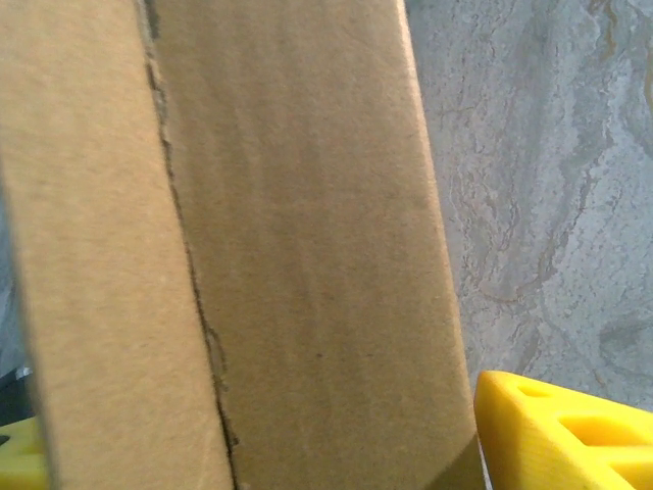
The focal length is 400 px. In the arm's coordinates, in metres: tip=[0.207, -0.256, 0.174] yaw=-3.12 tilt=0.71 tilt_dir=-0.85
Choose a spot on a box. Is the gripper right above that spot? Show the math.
Box: pixel (241, 313)
Going straight down, the gripper lands at: (337, 396)
Offset right in the picture ≈ 0.002 m
Offset up in the picture ≈ 0.022 m
Picture right, in the arm's axes = (cos(yaw), sin(yaw)) = (cos(-3.12), sin(-3.12)) = (-1.000, -0.022)
Picture up, in the arm's axes = (-sin(yaw), cos(yaw)) = (0.022, -1.000)
Move = offset right · picture right + offset up · picture up = 0.002 · (-1.000, -0.022) + 0.022 · (0.022, -1.000) = (-0.002, -0.022) m
Goal = tip + move = (0.207, -0.256) + (-0.002, -0.022) = (0.205, -0.278) m
Length of the move = √((-0.002)² + (-0.022)²) = 0.022 m
Lined up (within 0.02 m)? 0.022 ≥ 0.02, so no
